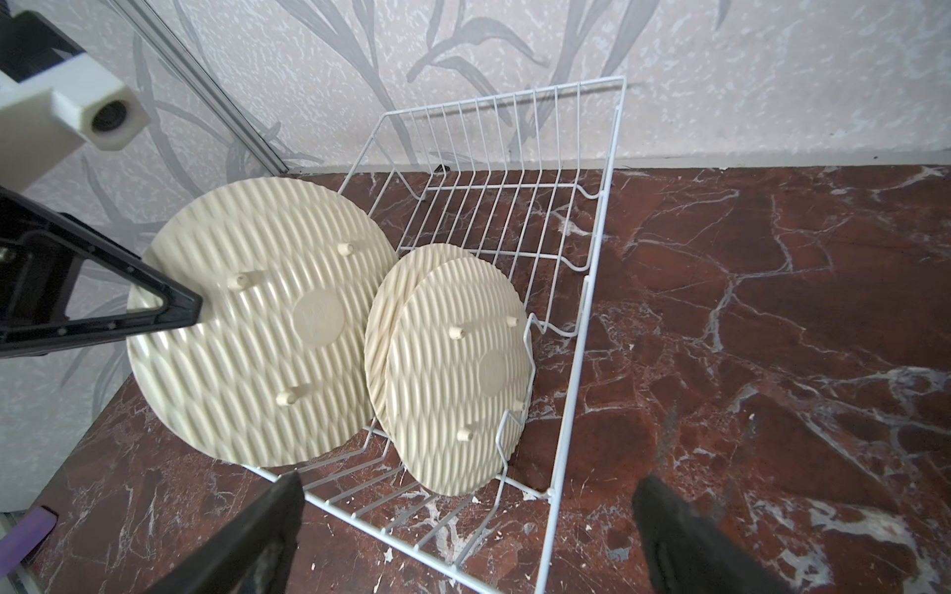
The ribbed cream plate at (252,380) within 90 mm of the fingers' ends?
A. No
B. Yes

A. No

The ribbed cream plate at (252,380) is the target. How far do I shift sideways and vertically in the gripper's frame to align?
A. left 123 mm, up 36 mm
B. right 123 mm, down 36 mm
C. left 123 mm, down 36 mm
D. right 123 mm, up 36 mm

C. left 123 mm, down 36 mm

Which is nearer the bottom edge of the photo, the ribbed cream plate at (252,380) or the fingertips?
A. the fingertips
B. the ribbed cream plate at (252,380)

A. the fingertips

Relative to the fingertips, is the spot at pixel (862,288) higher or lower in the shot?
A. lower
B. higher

B. higher

